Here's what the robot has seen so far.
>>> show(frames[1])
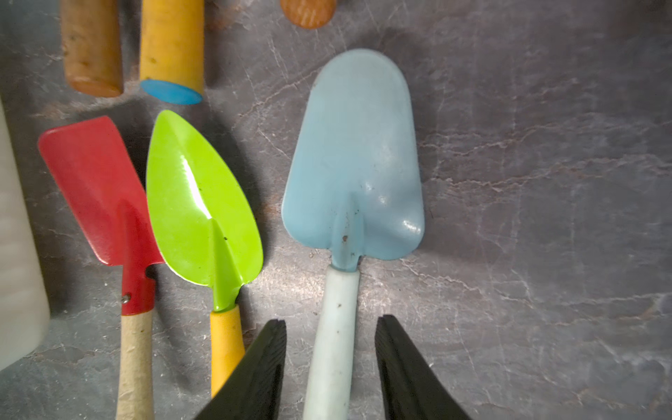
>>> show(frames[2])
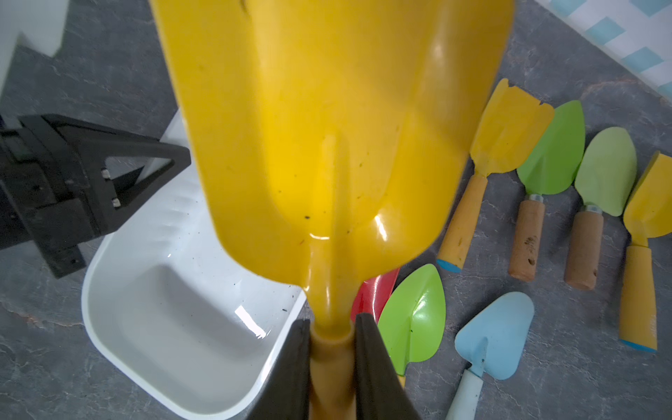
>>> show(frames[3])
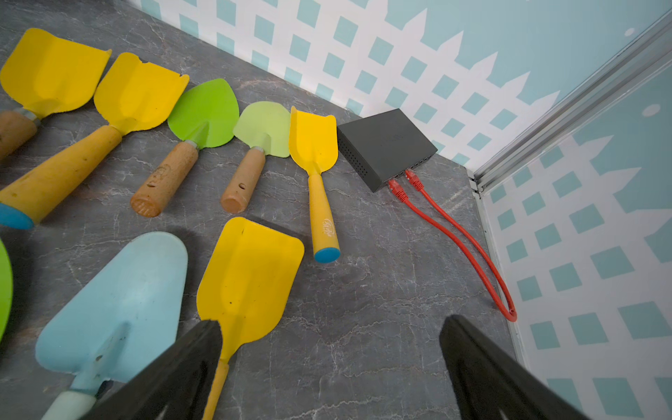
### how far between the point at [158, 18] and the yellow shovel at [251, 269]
About 42cm apart.

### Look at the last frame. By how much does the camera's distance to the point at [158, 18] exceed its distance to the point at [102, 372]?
The point at [158, 18] is 23cm farther back.

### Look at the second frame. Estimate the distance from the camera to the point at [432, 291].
Roughly 25cm from the viewpoint.

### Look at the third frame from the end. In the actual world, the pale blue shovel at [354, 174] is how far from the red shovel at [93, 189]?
I get 18cm.

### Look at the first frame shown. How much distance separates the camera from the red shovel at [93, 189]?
Approximately 16cm.

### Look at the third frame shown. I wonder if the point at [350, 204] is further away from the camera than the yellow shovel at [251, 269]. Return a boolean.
true

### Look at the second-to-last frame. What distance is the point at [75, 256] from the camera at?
About 14cm.

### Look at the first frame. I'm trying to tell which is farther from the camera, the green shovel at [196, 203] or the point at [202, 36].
the green shovel at [196, 203]

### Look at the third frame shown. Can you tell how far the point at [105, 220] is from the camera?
That's 20cm.

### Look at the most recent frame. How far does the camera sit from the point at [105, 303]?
Its depth is about 17cm.

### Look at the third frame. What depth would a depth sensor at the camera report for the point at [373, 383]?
20cm.

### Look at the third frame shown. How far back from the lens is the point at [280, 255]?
I'd say 22cm.

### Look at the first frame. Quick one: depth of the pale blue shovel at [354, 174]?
It's 11cm away.

